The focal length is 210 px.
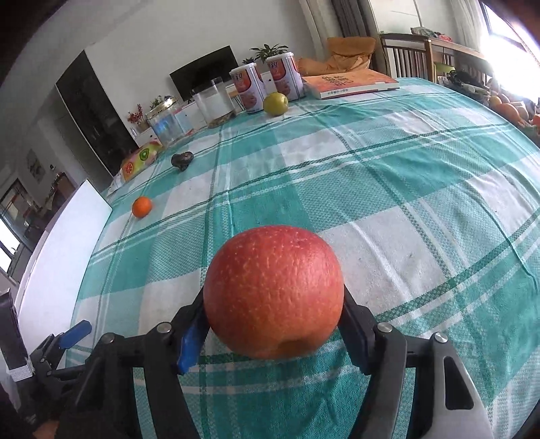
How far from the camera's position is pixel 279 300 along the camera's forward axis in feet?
0.23

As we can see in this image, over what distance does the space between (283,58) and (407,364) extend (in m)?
0.51

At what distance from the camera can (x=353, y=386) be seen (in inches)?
3.31

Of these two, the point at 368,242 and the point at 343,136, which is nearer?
the point at 368,242

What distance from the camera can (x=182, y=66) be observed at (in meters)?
1.87

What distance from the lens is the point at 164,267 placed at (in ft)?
0.62

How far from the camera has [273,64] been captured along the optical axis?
0.35 metres

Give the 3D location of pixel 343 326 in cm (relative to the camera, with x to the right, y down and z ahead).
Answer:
(3.3, 4.5, 8.8)

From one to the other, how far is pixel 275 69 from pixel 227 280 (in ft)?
1.55

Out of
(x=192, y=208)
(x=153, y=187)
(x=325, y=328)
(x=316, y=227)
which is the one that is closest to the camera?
(x=325, y=328)

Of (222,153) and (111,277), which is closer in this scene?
(111,277)

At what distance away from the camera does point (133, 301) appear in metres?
0.17

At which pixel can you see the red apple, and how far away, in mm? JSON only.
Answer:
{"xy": [272, 292], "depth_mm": 71}

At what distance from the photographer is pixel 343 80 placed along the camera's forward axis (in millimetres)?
366

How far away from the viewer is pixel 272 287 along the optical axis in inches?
2.81

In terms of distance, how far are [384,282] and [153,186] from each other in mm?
401

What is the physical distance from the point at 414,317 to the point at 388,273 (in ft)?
0.12

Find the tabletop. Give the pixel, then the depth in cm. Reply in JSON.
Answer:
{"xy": [422, 209], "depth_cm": 13.9}

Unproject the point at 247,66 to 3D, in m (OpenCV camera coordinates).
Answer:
(-0.056, -0.358, 0.341)
